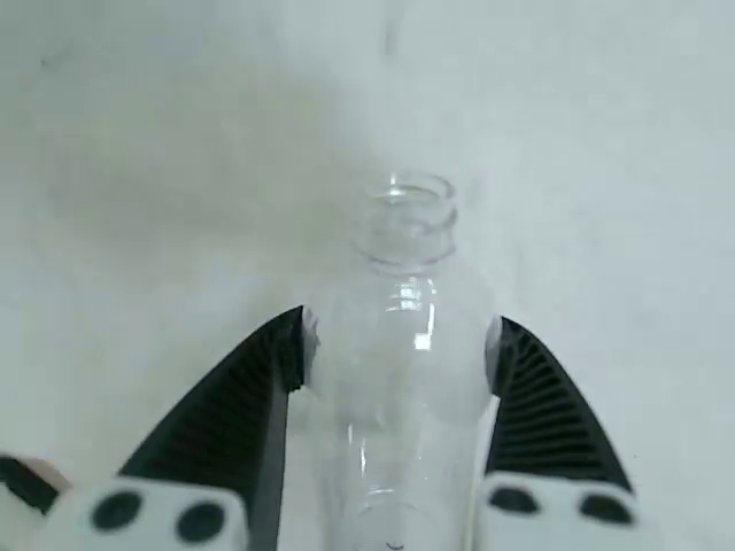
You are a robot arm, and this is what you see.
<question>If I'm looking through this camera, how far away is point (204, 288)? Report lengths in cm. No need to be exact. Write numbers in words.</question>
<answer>Sixteen centimetres.</answer>
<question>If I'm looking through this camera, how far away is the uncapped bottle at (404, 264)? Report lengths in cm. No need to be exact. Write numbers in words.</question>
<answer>Fifteen centimetres.</answer>
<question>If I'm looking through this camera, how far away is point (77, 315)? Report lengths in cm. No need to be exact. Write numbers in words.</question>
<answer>Sixteen centimetres.</answer>
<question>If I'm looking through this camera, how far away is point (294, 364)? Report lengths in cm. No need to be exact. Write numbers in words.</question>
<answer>Twelve centimetres.</answer>
